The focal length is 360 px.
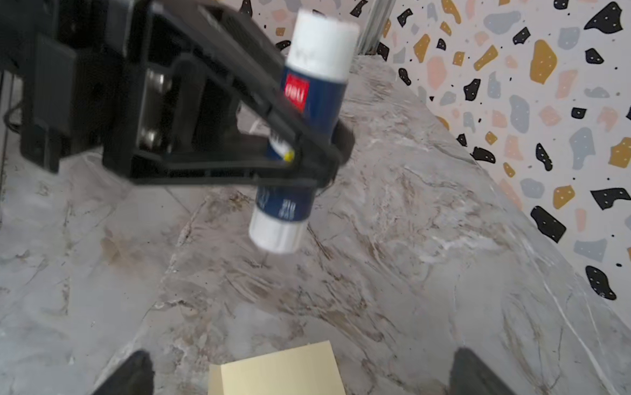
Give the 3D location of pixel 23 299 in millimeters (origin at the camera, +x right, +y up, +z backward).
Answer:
(-265, -85, -328)

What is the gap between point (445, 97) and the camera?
0.737 m

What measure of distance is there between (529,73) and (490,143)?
13.1cm

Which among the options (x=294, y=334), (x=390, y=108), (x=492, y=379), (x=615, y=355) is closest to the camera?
(x=492, y=379)

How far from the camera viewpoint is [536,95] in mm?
591

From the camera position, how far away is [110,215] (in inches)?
15.83

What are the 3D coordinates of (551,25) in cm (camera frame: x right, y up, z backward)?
(36.3, 25.0, -55.4)

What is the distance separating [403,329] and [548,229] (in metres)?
0.358

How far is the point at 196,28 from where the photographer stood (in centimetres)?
11.4

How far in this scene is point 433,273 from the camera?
0.484 m

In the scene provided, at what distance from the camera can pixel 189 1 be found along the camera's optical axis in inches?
5.21

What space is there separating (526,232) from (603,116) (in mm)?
190

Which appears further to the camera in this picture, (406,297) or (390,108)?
(390,108)

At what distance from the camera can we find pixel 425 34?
2.457ft

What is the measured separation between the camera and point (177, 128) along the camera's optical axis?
5.31 inches

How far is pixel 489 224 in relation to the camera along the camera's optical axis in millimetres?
578

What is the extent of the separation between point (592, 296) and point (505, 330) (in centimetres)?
18.3

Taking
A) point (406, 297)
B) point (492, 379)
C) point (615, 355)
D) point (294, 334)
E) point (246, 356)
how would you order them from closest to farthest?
1. point (492, 379)
2. point (246, 356)
3. point (294, 334)
4. point (406, 297)
5. point (615, 355)

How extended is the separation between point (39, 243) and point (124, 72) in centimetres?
33.0

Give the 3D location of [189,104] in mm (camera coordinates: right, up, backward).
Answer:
(-49, 33, -135)

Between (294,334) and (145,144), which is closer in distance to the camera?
(145,144)

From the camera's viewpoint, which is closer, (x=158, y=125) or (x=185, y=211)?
(x=158, y=125)

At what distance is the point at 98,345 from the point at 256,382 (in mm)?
143
